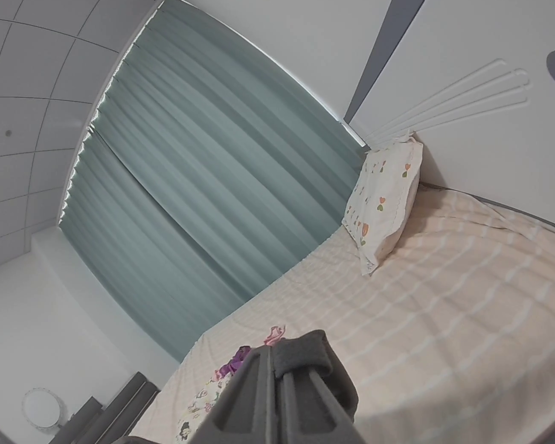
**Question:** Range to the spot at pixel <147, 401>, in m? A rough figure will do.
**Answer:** About 1.92 m from the camera.

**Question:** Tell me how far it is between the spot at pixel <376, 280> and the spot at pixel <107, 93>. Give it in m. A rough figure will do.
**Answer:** I get 2.79 m.

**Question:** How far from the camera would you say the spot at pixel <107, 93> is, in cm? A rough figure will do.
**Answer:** Maybe 174 cm.

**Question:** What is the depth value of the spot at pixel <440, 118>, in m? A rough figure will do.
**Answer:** 0.38 m or so.

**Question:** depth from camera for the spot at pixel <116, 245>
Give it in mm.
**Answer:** About 2200 mm.

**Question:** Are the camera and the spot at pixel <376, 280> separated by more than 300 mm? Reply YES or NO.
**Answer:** YES

